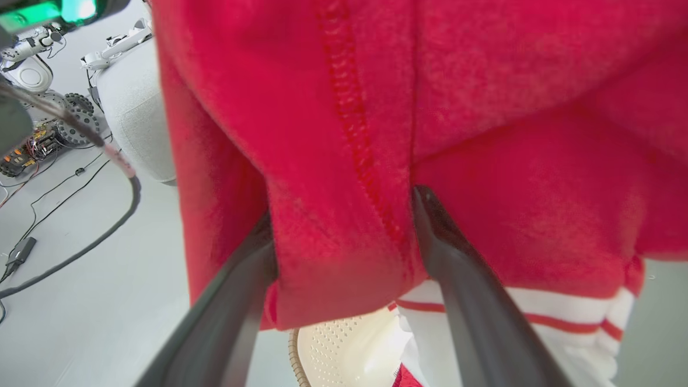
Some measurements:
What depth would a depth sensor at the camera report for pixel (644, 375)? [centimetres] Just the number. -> 38.3
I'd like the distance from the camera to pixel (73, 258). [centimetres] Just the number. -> 66.4
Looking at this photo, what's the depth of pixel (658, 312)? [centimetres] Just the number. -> 43.0
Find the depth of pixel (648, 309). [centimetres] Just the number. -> 43.7
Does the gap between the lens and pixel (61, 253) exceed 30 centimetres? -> yes
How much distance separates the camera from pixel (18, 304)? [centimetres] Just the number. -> 61.9
